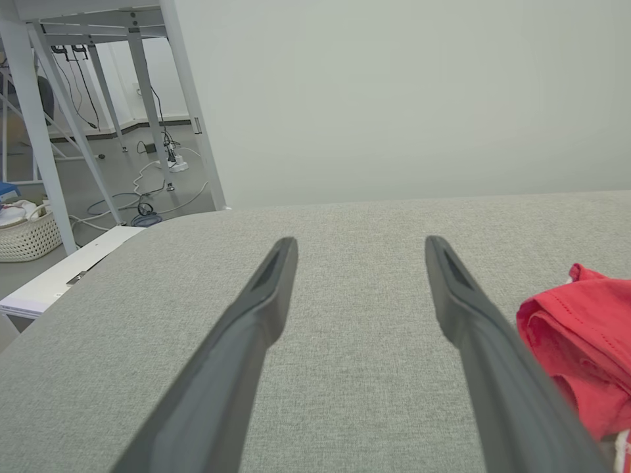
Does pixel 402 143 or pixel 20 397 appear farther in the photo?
pixel 402 143

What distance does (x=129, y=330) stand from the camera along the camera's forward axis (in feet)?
1.03

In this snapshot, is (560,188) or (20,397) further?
(560,188)

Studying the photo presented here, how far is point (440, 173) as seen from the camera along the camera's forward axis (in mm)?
695

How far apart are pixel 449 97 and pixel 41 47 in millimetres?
1320

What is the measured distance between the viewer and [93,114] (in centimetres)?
254.8

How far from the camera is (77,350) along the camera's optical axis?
0.30 meters

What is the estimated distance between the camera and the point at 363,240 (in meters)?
0.38

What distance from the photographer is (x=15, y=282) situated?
110.7 cm

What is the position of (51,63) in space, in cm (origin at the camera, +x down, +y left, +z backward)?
(-58.8, 89.3, -111.0)

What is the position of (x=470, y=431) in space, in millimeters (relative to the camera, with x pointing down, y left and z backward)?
(123, -98, -193)

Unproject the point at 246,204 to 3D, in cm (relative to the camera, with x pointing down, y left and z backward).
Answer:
(-7.9, 16.6, -80.0)

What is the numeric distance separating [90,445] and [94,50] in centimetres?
266.2

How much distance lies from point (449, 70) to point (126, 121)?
2.94 m

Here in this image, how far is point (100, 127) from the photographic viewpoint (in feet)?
8.52

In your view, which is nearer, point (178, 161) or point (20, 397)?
point (20, 397)

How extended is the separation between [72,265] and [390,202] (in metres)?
0.79

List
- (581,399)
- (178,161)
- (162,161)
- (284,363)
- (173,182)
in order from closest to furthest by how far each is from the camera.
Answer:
(581,399)
(284,363)
(162,161)
(173,182)
(178,161)

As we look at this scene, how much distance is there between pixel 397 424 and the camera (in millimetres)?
205

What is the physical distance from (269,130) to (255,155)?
6.7cm

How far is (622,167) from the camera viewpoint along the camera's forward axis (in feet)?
2.08

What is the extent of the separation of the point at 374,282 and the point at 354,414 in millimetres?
128

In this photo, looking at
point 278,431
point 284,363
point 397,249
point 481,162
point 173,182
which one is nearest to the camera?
point 278,431
